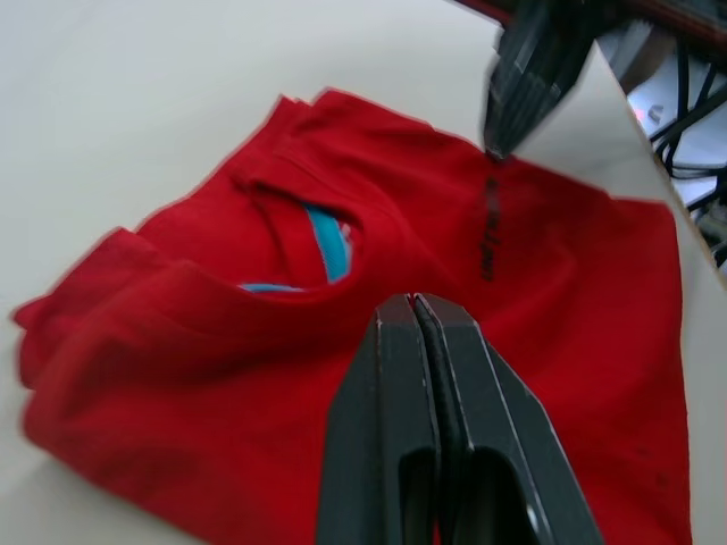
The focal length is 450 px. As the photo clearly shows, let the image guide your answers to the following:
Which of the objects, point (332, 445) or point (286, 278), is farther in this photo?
point (286, 278)

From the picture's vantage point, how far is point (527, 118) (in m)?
0.187

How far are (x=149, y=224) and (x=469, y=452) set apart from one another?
165 mm

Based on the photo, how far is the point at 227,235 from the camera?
191 millimetres

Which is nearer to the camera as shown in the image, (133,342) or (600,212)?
(133,342)

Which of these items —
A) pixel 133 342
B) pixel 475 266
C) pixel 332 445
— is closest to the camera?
pixel 332 445

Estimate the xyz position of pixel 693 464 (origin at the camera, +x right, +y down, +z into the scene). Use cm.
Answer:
(11.5, 6.8, 15.4)

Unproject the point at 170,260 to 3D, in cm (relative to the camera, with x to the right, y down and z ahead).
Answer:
(-7.3, -0.4, 16.9)

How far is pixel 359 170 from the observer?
22.5 centimetres

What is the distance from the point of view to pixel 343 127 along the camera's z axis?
0.241m

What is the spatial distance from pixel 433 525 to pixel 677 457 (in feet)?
0.451

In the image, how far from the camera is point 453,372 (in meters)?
0.065

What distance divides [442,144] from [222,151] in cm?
11.1

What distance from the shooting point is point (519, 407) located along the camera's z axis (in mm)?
62

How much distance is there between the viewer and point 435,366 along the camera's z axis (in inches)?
2.69

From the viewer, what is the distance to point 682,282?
0.653ft

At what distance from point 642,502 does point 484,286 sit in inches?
3.53

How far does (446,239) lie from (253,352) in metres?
0.097

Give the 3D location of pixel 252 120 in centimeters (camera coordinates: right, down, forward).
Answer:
(-5.9, -8.0, 23.8)

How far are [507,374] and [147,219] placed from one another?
163 mm

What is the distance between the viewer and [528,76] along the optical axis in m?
0.172

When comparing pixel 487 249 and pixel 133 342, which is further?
pixel 487 249

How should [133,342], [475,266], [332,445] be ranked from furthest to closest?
[475,266]
[133,342]
[332,445]
